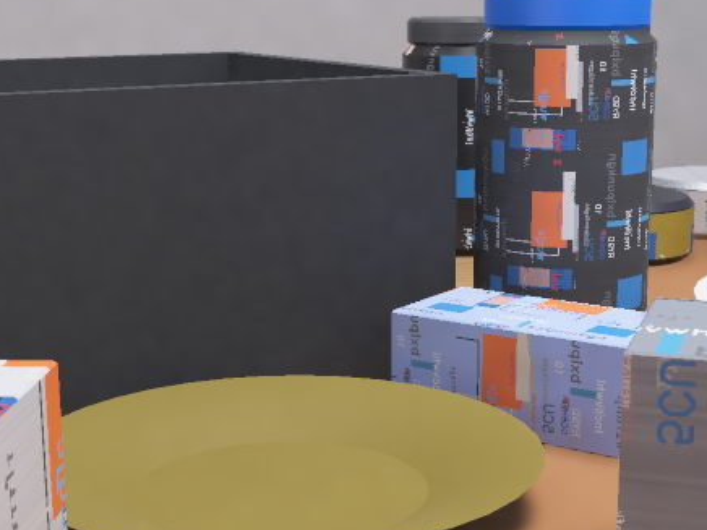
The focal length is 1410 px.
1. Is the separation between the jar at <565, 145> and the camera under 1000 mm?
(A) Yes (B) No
(A) Yes
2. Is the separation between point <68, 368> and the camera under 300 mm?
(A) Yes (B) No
(B) No
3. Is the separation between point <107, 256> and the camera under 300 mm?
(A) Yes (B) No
(B) No
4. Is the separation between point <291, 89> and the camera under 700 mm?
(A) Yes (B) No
(A) Yes
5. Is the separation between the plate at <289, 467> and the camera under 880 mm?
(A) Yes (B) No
(A) Yes
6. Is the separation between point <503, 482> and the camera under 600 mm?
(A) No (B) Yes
(B) Yes
